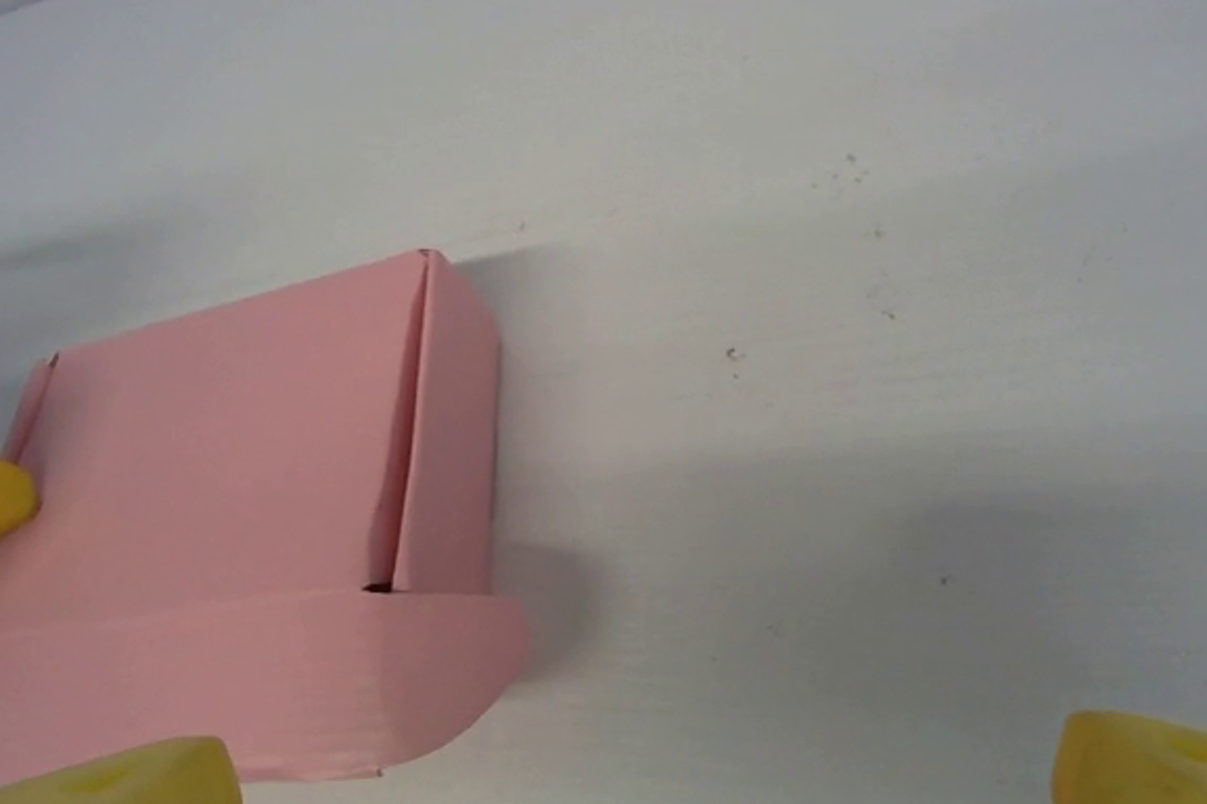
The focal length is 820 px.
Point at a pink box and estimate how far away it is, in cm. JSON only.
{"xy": [252, 562], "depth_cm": 18.3}
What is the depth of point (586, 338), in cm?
24.5
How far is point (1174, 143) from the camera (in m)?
0.212
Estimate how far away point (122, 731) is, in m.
0.170
